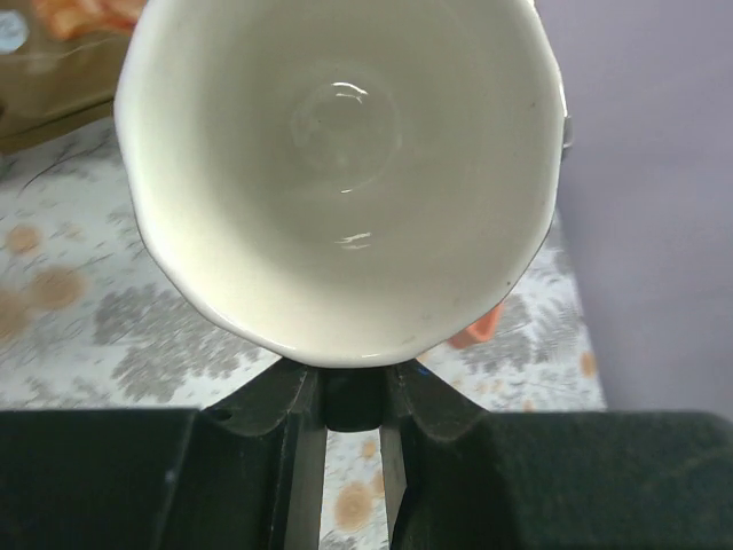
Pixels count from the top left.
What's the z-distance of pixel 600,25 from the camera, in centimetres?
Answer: 67.2 centimetres
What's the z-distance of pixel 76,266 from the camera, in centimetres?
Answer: 32.0 centimetres
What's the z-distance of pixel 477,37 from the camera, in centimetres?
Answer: 9.1 centimetres
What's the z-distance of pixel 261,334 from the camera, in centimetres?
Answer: 9.1 centimetres
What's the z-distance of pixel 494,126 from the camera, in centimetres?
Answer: 9.9 centimetres
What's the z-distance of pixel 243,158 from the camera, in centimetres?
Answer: 10.3 centimetres
